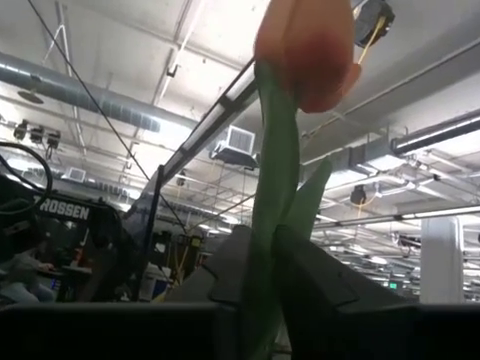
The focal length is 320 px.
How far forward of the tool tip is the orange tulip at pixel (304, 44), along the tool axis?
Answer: 27 mm
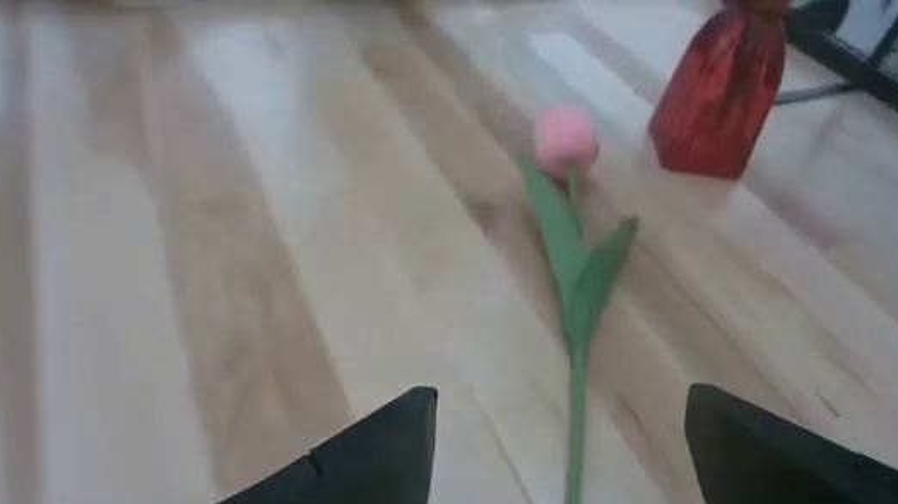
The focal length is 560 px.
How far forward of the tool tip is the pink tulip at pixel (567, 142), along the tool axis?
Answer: 216 mm
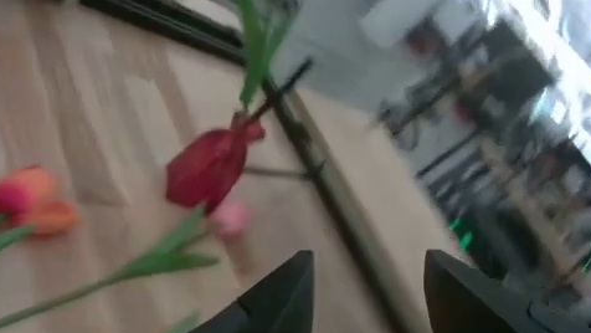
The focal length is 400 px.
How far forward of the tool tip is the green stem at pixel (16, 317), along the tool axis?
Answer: 112 mm
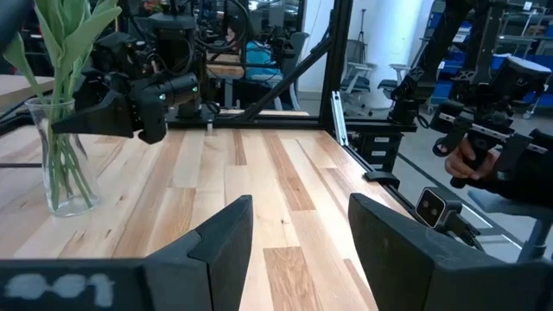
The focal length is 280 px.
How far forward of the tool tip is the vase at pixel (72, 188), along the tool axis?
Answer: 221 mm
